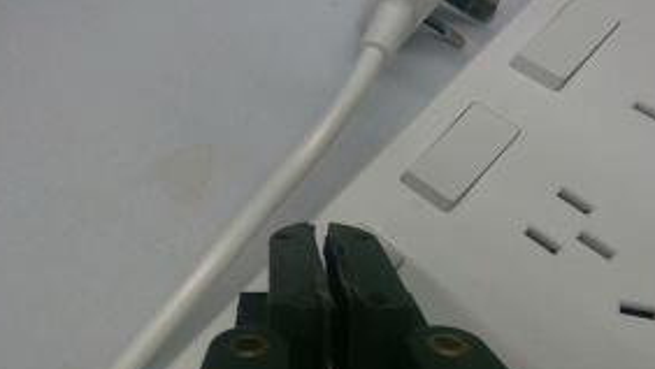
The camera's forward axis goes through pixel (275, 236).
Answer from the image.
Could you estimate the x, y, z coordinates of the white power strip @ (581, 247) relative to the camera? I'd like them in inches, and the axes are x right, y down, z forward.
=> (2.7, 0.1, 4.4)
Estimate the offset from the camera to the small switch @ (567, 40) in inches, expressed along x right, y down, z forward.
=> (3.0, -2.0, 5.1)
